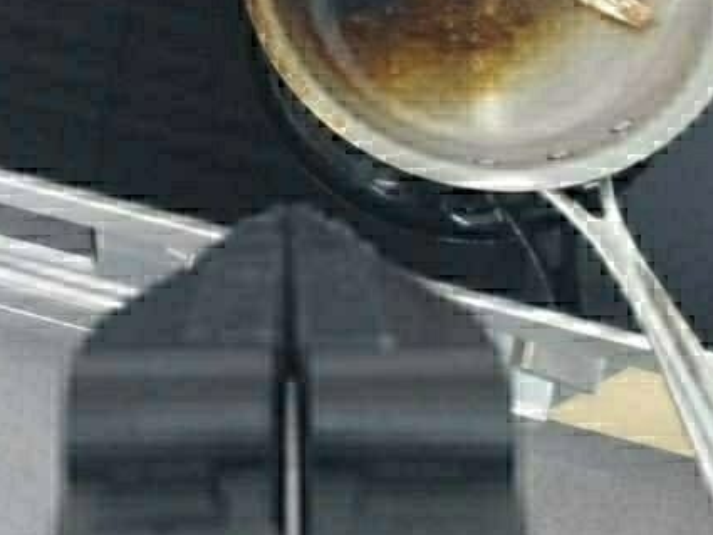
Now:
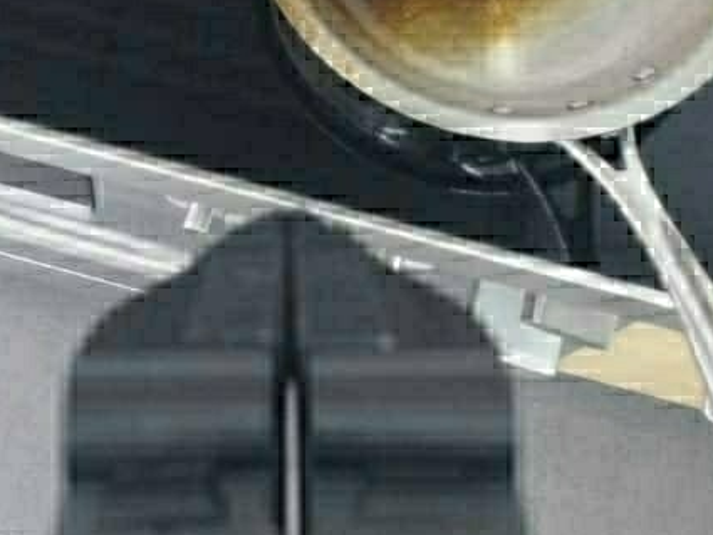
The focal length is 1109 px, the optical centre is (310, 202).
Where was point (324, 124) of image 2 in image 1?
[317, 176]
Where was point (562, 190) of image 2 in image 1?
[548, 240]
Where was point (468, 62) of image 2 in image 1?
[455, 116]
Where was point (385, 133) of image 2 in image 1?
[376, 185]
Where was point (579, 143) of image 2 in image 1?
[561, 192]
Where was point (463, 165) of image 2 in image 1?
[452, 215]
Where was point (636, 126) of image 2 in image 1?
[613, 179]
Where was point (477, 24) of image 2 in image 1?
[462, 79]
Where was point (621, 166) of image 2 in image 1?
[601, 215]
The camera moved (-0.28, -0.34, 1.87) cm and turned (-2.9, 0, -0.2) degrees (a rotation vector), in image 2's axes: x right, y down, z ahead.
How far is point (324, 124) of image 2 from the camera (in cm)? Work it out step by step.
Same point in image 1: (317, 176)
Lens distortion: small
Corrected for the turn = (317, 176) rotated by (2.9, 0, 0.2) degrees = (317, 120)
Shift in x = 317 - 324 = -7 px, too small to triangulate
Estimated depth: about 43.5 cm
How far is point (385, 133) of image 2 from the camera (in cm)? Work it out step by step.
Same point in image 1: (376, 185)
Lens distortion: small
Corrected for the turn = (376, 185) rotated by (2.9, 0, 0.2) degrees = (376, 129)
Shift in x = 376 - 385 = -9 px, too small to triangulate
Estimated depth: about 43.6 cm
